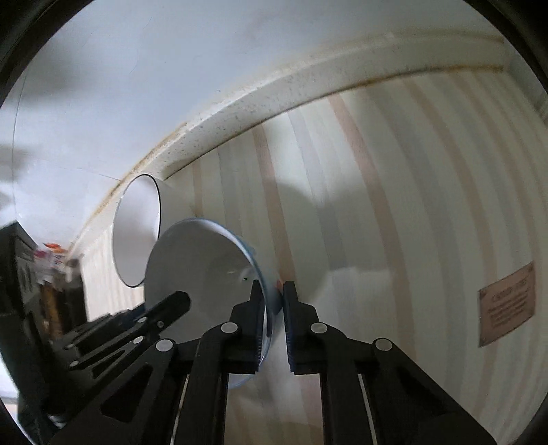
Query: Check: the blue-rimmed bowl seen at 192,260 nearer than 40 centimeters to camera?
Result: yes
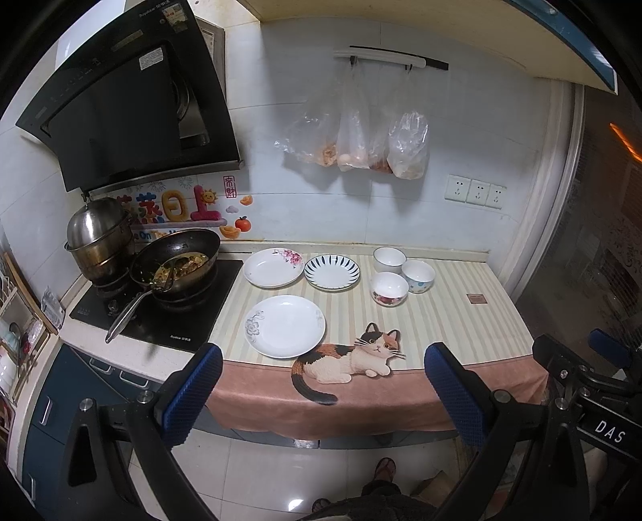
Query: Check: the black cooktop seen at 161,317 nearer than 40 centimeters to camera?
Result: no
